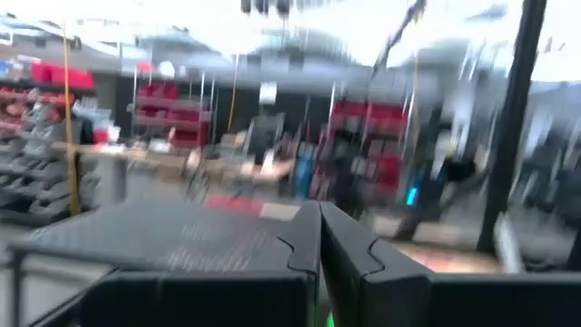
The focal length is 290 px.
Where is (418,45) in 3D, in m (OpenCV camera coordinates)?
(1.568, -1.497, 3.630)

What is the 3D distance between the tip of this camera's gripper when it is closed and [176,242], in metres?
0.271

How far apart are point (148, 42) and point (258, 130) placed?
2.748 metres

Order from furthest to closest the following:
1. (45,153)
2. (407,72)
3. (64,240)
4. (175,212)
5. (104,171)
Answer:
(407,72) → (104,171) → (45,153) → (175,212) → (64,240)

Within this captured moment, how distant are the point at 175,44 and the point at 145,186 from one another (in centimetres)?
227.6

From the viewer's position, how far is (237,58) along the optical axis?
4344mm

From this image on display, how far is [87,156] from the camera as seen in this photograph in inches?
103.05

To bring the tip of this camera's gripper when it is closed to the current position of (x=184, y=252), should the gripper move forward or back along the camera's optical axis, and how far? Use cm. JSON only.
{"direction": "forward", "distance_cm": 19.8}

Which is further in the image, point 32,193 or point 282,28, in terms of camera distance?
point 282,28

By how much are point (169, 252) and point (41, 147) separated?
2.779 meters

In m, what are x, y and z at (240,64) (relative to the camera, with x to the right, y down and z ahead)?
(-0.781, -1.515, 4.347)

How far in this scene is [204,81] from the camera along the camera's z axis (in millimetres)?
4458

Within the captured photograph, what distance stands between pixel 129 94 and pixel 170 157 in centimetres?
323.2

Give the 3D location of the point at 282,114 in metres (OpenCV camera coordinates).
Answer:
(-0.145, -0.745, 4.266)

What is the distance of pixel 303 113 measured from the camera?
4219mm

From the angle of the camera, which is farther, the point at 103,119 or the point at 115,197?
the point at 115,197

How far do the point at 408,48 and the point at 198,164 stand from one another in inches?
120.55

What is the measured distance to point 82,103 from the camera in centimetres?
248.3

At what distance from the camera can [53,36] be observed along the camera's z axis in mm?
3778

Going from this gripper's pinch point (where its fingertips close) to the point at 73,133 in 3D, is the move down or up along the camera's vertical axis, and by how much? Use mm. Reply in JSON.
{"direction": "up", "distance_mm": 271}

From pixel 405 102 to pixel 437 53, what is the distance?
0.684m

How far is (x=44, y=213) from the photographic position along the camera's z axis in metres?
2.401

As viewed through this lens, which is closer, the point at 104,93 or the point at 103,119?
the point at 103,119

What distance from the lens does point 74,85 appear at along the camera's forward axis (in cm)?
236.6

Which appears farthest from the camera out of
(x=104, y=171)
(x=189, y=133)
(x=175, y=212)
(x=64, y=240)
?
(x=189, y=133)

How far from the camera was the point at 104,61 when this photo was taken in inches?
179.98

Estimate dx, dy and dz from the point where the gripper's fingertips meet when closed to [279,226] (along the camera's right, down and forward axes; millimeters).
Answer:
(-32, 75, 352)
